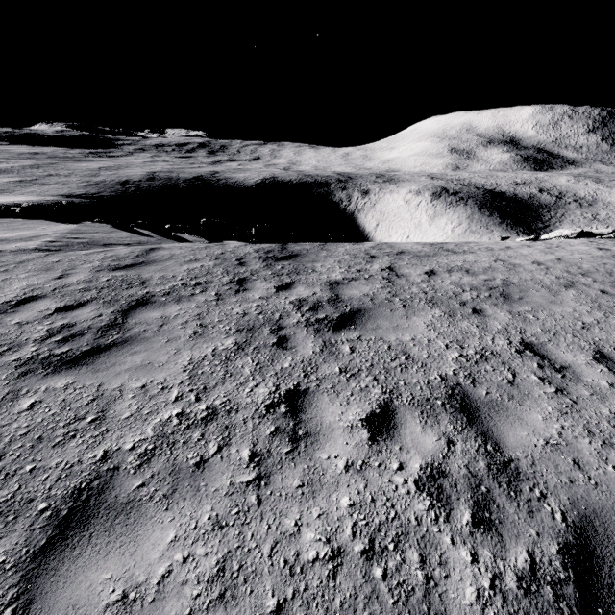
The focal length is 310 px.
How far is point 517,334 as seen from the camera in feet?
18.0

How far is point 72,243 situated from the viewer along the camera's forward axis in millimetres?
10203

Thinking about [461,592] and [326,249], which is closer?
[461,592]

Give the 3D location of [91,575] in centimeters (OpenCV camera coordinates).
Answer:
(-152, 189, 217)

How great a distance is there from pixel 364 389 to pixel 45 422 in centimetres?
367

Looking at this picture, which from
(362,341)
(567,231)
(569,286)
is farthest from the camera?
(567,231)

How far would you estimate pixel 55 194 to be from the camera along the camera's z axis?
61844 mm

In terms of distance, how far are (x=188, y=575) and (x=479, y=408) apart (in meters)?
3.45

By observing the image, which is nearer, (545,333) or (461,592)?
(461,592)

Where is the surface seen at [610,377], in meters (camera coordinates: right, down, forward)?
(4.43, 1.02, 4.50)

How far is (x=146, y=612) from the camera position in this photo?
201 cm

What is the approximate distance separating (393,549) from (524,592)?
35.8 inches

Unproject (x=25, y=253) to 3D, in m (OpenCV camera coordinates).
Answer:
(-7.80, -1.50, 8.50)

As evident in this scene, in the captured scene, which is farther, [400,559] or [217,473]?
[217,473]

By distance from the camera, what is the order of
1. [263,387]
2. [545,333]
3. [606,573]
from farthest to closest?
1. [545,333]
2. [263,387]
3. [606,573]

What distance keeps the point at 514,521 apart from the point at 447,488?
1.77ft

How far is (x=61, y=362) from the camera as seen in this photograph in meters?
4.27

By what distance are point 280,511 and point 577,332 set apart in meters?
6.20

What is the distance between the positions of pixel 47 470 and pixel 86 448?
31 centimetres

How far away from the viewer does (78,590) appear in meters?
2.09

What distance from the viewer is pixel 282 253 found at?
9.61 meters

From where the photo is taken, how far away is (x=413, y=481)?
2906 mm

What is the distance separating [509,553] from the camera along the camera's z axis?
2400mm
